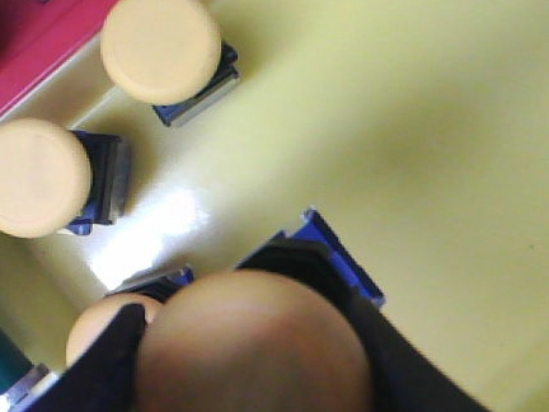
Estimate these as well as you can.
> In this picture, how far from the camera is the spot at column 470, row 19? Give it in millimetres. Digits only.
269
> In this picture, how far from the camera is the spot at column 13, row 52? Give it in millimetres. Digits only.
266
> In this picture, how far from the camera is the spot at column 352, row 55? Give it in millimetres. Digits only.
269
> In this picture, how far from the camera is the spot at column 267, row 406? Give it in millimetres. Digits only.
90
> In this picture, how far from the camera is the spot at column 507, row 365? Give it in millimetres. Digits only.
274
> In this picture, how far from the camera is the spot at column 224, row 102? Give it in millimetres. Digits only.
270
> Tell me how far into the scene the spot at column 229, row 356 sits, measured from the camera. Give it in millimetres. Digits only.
91
